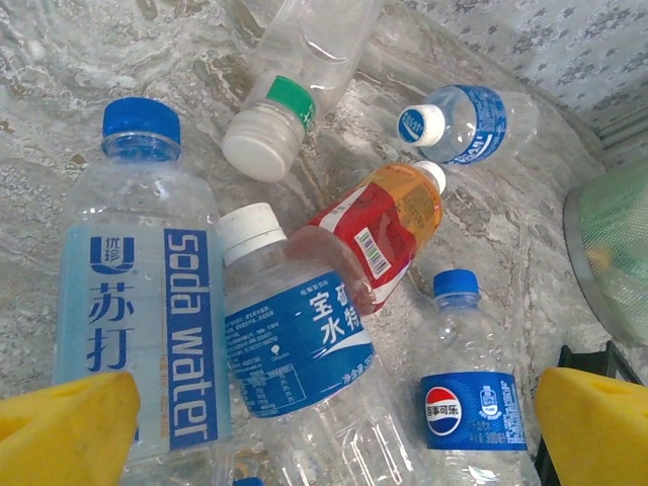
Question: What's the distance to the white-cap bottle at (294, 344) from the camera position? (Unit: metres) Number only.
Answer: 0.158

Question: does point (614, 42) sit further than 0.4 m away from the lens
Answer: Yes

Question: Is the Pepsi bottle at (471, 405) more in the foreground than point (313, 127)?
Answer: Yes

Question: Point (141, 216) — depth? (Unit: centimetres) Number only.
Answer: 14.2

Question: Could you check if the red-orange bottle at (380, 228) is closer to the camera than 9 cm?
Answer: No

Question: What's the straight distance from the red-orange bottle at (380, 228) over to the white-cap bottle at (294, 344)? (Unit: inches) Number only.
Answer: 3.1

